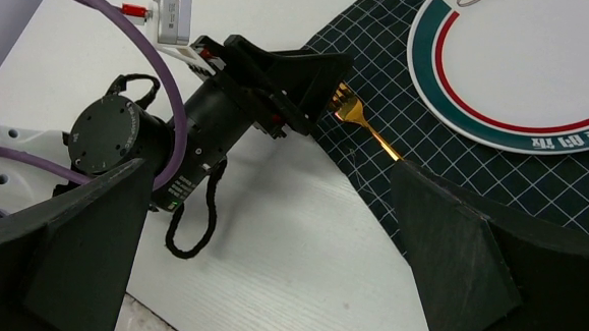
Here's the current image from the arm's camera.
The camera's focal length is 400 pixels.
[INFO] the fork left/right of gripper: right
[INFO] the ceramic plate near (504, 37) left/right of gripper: right
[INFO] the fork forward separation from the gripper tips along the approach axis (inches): 7.1
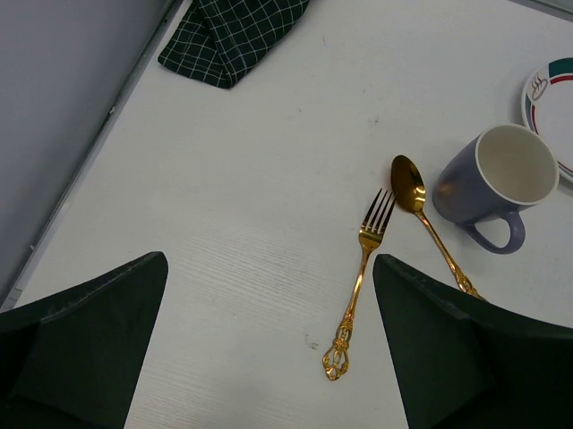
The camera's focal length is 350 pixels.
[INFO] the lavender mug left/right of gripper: right
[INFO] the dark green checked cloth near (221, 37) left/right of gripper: left
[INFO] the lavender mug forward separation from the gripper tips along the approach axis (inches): 7.2
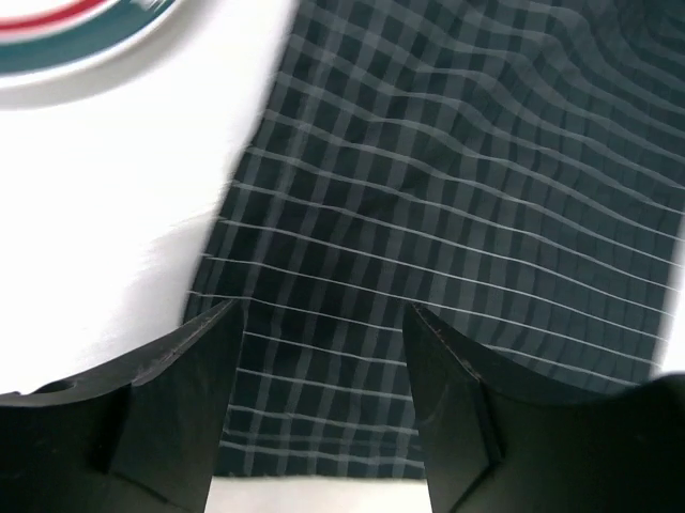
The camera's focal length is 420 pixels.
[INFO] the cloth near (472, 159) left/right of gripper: right
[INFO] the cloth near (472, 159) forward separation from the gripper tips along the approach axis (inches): 4.3
